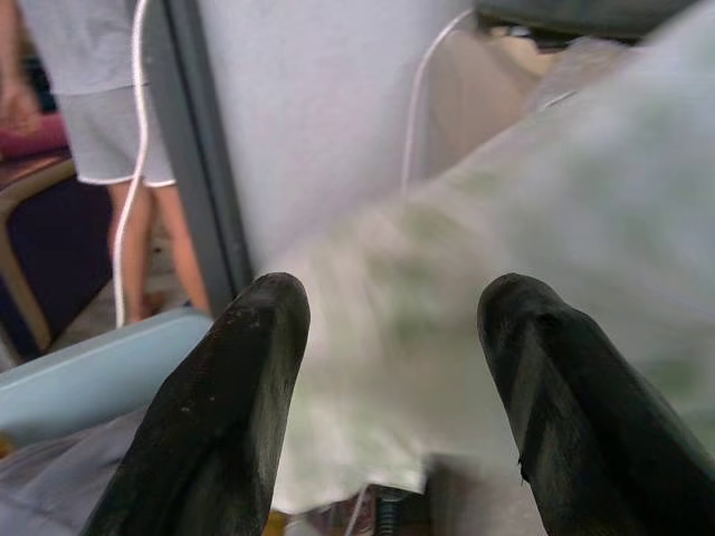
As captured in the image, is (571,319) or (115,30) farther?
(115,30)

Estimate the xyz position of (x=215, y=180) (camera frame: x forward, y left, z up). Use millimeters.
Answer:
(707, 228, 134)

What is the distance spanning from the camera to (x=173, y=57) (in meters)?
0.61

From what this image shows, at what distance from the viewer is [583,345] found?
0.227 feet

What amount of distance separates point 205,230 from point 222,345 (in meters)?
0.70

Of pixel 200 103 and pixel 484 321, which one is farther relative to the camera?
pixel 200 103

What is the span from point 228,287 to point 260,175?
0.20m

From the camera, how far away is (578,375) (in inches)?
2.55

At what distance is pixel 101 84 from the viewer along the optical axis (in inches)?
34.69

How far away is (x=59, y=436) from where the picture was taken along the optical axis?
374 millimetres

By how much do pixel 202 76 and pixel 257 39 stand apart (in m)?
0.09

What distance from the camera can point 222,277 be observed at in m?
0.77

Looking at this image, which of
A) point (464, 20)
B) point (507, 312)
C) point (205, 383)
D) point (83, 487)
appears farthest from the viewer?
point (464, 20)

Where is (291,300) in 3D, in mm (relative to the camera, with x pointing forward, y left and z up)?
(88, 14, -7)

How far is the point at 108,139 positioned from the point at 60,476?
846 mm

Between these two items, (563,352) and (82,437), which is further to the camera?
(82,437)

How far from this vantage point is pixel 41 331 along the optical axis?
1.11 metres

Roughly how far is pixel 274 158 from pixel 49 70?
54.4cm

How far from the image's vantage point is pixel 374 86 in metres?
0.64

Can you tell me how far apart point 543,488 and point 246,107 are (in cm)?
69.2

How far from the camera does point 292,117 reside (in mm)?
678

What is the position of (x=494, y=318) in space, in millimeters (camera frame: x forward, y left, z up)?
(93, -27, -11)

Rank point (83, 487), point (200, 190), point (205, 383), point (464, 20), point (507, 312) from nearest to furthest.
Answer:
point (205, 383)
point (507, 312)
point (83, 487)
point (464, 20)
point (200, 190)
